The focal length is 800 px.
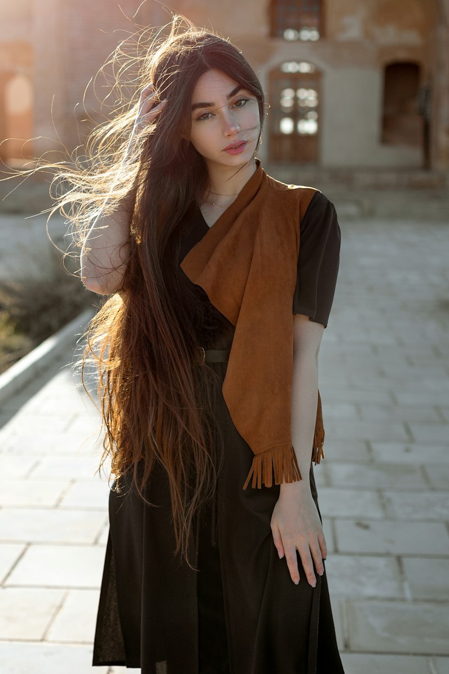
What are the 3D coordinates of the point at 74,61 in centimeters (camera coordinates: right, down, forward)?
(-341, -626, 1825)

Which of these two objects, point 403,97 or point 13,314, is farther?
point 403,97

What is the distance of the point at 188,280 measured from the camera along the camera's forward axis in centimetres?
171

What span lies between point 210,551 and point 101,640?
0.41 metres

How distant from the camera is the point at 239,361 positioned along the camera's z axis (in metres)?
1.59

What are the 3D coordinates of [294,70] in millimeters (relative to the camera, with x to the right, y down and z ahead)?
(1809, -6860, 20627)

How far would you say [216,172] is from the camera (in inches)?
68.9

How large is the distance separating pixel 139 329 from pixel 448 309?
6942mm

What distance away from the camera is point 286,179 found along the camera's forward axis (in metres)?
17.6

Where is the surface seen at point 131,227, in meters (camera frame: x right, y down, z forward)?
(-0.20, -0.24, 1.76)

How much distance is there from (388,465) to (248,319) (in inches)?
114

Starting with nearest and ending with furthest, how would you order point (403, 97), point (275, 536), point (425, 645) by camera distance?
point (275, 536) → point (425, 645) → point (403, 97)

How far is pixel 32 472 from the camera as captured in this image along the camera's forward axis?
413 cm

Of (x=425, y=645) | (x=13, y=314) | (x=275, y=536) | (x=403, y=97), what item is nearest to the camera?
(x=275, y=536)

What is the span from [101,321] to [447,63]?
1796 cm

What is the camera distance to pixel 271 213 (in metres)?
1.61

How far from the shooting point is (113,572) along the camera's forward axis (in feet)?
6.21

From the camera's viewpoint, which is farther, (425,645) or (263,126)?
(425,645)

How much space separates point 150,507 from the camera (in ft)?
5.73

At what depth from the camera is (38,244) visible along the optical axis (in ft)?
33.4

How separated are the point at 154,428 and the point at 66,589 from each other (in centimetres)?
154

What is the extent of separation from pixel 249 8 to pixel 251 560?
20657 millimetres

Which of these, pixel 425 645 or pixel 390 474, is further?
pixel 390 474
